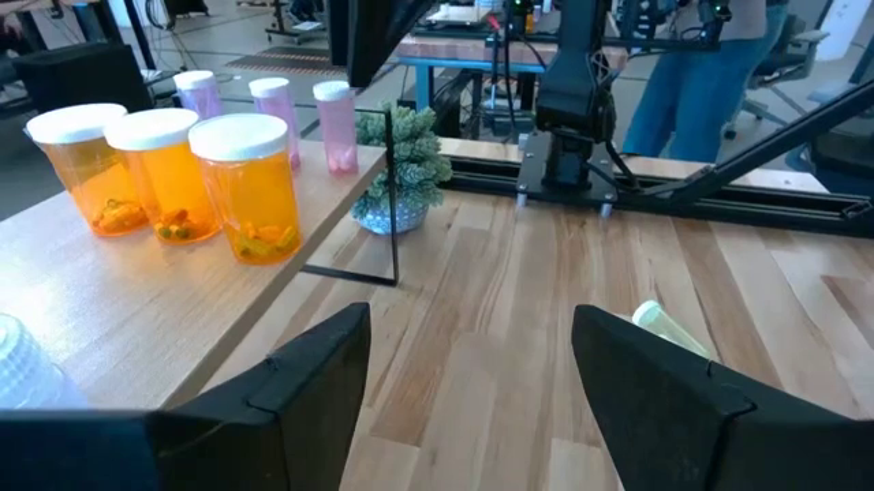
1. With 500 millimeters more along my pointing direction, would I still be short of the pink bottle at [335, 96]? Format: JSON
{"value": false}
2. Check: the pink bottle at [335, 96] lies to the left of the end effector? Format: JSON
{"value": true}
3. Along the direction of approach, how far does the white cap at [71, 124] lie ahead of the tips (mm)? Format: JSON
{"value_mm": 147}
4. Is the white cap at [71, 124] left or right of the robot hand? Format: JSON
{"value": "left"}
